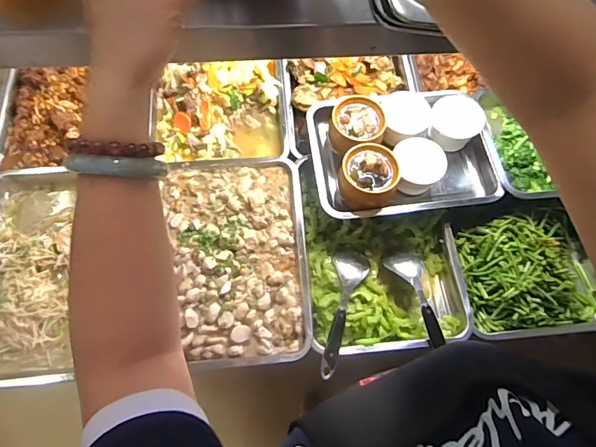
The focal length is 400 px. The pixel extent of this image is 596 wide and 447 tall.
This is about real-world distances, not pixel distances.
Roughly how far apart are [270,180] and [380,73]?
1.196ft

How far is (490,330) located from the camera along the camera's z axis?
0.74m

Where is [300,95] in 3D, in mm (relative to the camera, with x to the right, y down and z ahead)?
(6, -273, 859)

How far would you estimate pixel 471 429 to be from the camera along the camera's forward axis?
282mm

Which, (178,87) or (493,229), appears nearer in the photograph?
(493,229)

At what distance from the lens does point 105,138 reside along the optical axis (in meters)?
0.28

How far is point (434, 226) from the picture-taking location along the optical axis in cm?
77.1

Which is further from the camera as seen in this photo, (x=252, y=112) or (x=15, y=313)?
(x=252, y=112)

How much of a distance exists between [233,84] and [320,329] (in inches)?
20.76

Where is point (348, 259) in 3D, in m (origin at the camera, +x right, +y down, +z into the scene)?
(0.096, 0.067, 0.760)

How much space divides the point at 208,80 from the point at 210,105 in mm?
50

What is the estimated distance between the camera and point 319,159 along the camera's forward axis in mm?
764

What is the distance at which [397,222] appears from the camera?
78.3 centimetres

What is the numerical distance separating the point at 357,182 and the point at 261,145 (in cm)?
25.4

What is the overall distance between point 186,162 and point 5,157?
353mm

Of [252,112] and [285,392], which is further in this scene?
[285,392]

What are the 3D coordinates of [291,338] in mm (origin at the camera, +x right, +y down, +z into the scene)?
(-11, 194, 685)

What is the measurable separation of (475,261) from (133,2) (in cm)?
68.5

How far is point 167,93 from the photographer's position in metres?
0.87

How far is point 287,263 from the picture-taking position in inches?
28.94

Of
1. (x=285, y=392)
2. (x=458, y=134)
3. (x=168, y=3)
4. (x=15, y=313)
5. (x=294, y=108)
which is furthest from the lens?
(x=285, y=392)

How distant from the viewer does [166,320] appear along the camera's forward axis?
33.3 cm

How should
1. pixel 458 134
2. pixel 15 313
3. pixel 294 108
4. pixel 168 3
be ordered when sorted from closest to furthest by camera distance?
1. pixel 168 3
2. pixel 15 313
3. pixel 458 134
4. pixel 294 108
